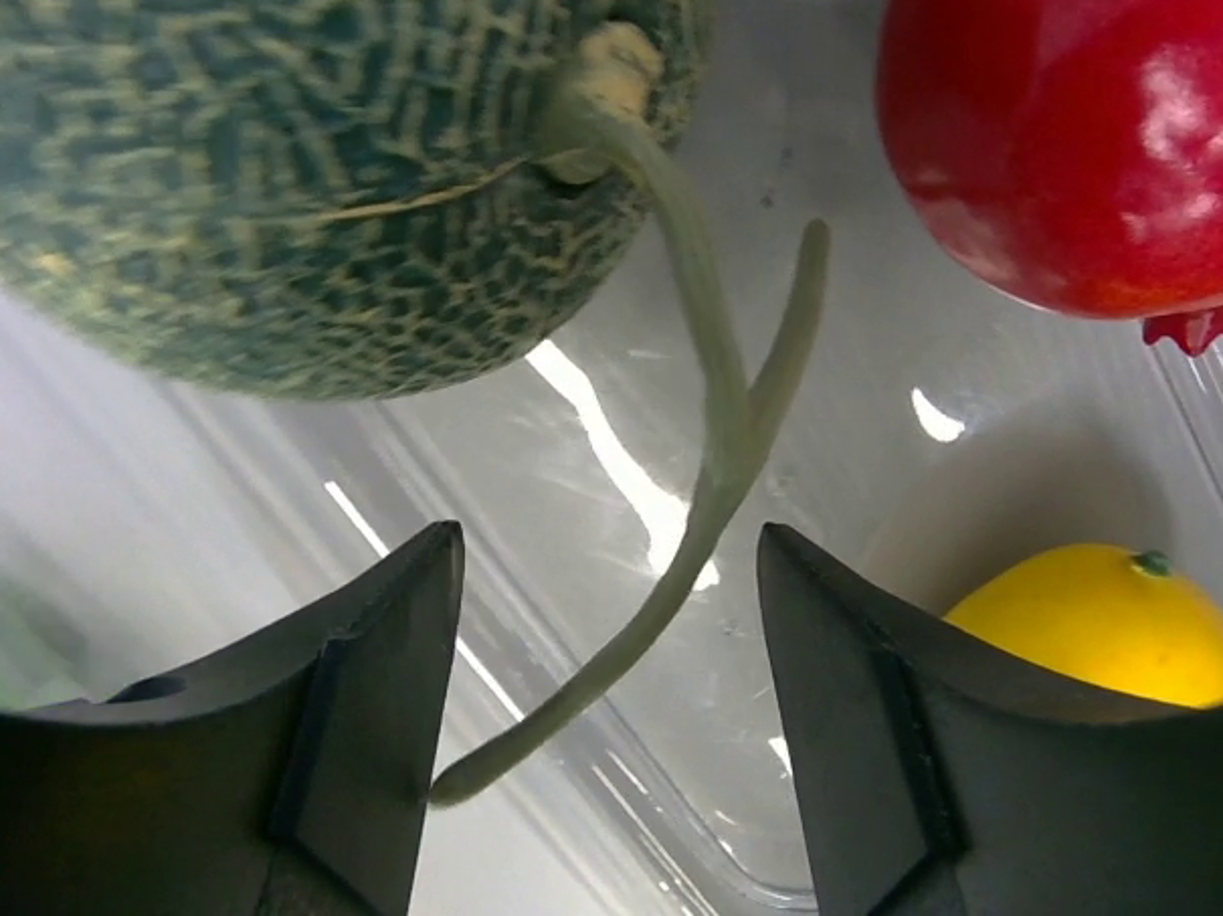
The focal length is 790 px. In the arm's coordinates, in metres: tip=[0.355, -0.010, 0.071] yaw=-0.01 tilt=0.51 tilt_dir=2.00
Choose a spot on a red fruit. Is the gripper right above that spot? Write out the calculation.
Red fruit: pixel (1068, 85)
Spot straight below the gripper: (665, 423)
Offset right in the picture ≈ 0.063 m
Offset up in the picture ≈ 0.079 m
Picture right, in the arm's axes = (cos(yaw), sin(yaw)) = (cos(-0.01), sin(-0.01)) = (1.000, -0.010)
Picture up, in the arm's axes = (-sin(yaw), cos(yaw)) = (0.010, 1.000)
Move = offset right × picture right + offset up × picture up = 0.063 × (1.000, -0.010) + 0.079 × (0.010, 1.000) = (0.064, 0.078) m
Target = tip + move = (0.355, -0.010) + (0.064, 0.078) = (0.419, 0.068) m
Length of the move = √(0.064² + 0.078²) = 0.101 m
Lined up (within 0.02 m)? 0.101 ≥ 0.02, so no
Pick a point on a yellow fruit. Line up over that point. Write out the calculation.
Yellow fruit: pixel (1100, 613)
Spot straight below the gripper: (665, 423)
Offset right in the picture ≈ 0.093 m
Offset up in the picture ≈ -0.014 m
Picture right, in the arm's axes = (cos(yaw), sin(yaw)) = (cos(-0.01), sin(-0.01)) = (1.000, -0.010)
Picture up, in the arm's axes = (-sin(yaw), cos(yaw)) = (0.010, 1.000)
Move = offset right × picture right + offset up × picture up = 0.093 × (1.000, -0.010) + (-0.014) × (0.010, 1.000) = (0.093, -0.015) m
Target = tip + move = (0.355, -0.010) + (0.093, -0.015) = (0.448, -0.025) m
Length of the move = √(0.093² + (-0.015)²) = 0.094 m
Lined up already (within 0.02 m)? 0.094 ≥ 0.02, so no
